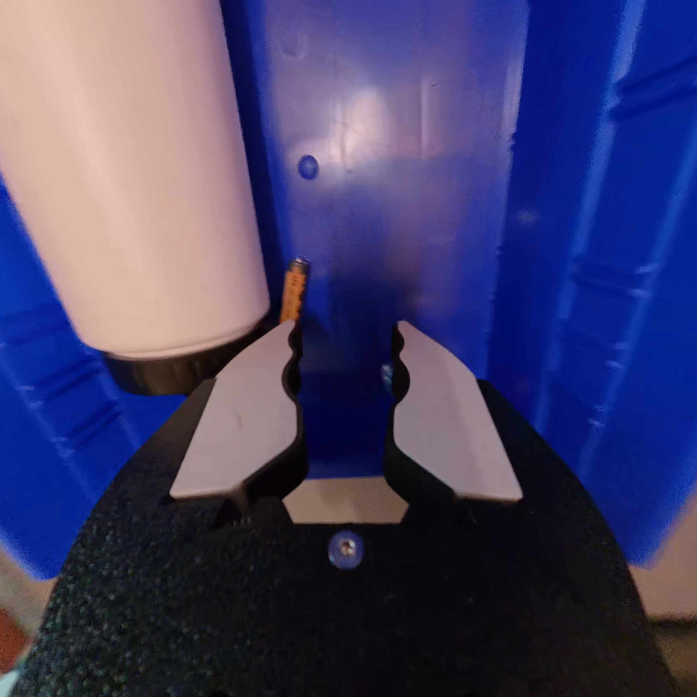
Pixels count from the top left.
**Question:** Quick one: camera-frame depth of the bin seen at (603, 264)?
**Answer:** about 0.095 m

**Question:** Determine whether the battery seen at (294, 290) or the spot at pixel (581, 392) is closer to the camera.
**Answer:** the spot at pixel (581, 392)

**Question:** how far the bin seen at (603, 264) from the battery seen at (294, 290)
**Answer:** about 0.125 m

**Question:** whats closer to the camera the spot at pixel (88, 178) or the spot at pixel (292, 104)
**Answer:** the spot at pixel (88, 178)

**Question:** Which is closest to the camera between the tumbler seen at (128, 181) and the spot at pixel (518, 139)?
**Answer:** the tumbler seen at (128, 181)

